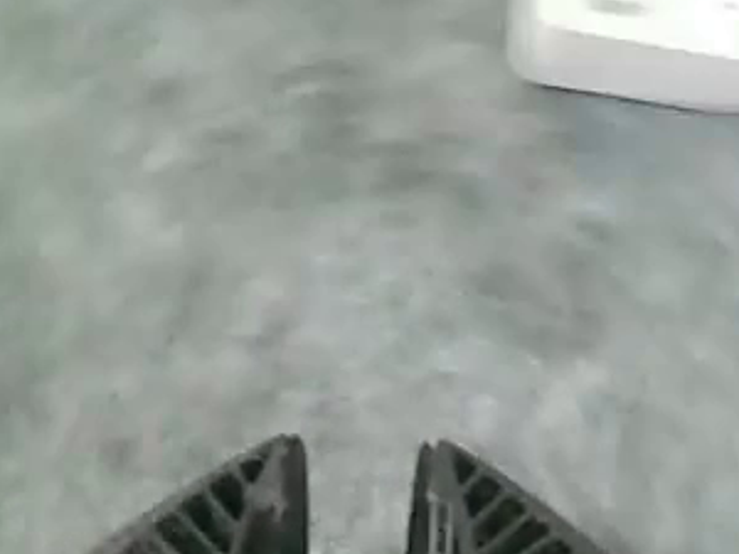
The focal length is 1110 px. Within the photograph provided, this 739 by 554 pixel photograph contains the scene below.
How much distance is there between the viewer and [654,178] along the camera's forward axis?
0.195 meters

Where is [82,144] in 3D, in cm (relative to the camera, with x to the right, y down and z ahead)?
(-4.8, -2.2, 18.6)

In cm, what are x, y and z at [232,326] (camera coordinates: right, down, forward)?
(-2.2, 0.8, 17.7)

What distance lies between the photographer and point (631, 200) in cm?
19.3

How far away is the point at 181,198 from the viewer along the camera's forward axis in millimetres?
185

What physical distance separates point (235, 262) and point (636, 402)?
69 mm

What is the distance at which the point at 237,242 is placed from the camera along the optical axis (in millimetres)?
183

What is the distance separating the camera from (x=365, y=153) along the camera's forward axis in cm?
19.1

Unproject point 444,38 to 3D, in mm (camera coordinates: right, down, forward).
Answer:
(14, -43, 202)

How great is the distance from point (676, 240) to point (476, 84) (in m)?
0.045

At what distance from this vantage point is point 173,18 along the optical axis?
7.76 inches

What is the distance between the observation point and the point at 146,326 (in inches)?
6.93

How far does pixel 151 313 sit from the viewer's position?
177mm

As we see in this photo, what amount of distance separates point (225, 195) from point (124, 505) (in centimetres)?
5.3

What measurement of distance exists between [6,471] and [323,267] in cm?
5.8

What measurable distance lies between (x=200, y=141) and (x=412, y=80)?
0.128 feet

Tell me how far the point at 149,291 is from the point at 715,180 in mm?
100

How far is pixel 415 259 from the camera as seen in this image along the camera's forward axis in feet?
0.606
